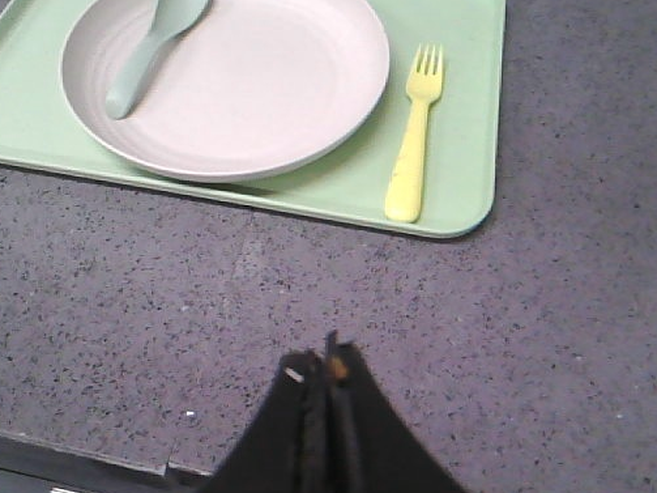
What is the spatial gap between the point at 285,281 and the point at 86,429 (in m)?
0.13

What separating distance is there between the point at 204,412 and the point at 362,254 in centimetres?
12.8

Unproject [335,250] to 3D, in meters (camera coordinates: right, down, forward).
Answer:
(0.004, 0.002, 0.386)

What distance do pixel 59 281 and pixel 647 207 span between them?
0.36m

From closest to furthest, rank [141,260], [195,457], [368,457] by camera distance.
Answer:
1. [368,457]
2. [195,457]
3. [141,260]

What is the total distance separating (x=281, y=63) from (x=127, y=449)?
0.28 metres

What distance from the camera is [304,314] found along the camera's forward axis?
363mm

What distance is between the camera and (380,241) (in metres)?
0.39

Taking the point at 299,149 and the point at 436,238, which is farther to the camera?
the point at 299,149

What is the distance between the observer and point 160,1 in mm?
478

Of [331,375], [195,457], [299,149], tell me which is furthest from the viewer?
[299,149]

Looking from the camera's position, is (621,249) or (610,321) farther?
(621,249)

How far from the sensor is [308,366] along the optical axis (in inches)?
4.17

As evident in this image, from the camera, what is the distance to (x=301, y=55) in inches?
18.68

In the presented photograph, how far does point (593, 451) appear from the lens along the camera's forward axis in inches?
12.88

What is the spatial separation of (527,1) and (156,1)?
29.3 cm

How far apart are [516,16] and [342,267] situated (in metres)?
0.27

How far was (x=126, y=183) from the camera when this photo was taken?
1.338 feet

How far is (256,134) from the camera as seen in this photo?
432mm

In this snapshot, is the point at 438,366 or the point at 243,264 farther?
the point at 243,264

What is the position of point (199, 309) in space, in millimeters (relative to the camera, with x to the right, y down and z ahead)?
(-73, 35, 362)

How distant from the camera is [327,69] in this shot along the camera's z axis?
0.47 metres

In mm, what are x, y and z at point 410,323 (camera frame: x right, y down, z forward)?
(46, 43, 362)
